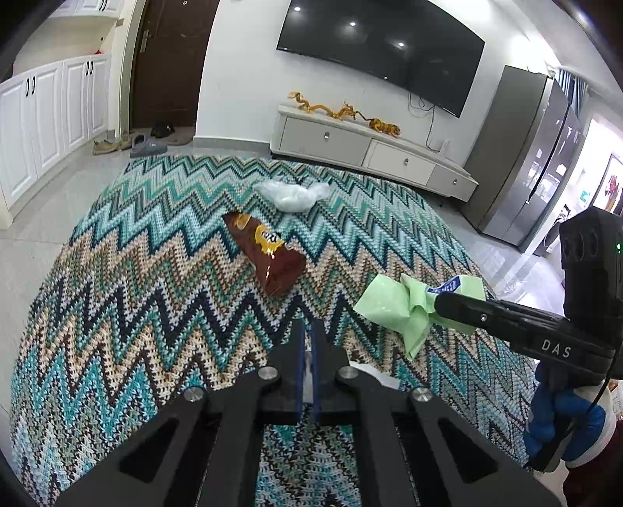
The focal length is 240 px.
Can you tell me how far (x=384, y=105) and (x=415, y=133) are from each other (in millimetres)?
384

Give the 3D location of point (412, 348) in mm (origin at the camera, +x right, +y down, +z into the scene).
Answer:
(81, 66, 165)

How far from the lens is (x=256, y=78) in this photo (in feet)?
4.101

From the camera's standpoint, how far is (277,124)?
128.9 cm

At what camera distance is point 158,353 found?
0.448ft

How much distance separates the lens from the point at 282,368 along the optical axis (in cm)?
8.5

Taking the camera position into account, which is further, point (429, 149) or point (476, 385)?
point (429, 149)

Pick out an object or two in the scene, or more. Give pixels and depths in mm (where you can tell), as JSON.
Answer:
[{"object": "clear plastic bag", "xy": [290, 193]}, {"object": "white TV cabinet", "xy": [362, 148], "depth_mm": 1455}, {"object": "fridge", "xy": [534, 156]}, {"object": "white plastic wrapper", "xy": [310, 365]}, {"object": "brown snack bag", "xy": [267, 254], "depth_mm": 190}]

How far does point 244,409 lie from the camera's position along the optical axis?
0.061 meters

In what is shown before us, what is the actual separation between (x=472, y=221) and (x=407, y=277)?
2.222m

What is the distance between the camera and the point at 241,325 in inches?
6.80

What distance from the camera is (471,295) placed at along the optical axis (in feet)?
0.473

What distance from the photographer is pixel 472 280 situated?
0.490ft

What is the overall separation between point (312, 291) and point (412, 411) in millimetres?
159

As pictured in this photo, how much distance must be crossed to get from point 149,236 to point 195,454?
224mm

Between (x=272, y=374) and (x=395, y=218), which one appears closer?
(x=272, y=374)

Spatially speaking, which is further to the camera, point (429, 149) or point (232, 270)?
point (429, 149)

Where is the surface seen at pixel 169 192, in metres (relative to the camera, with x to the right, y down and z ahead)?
(-0.183, -0.093, 0.268)
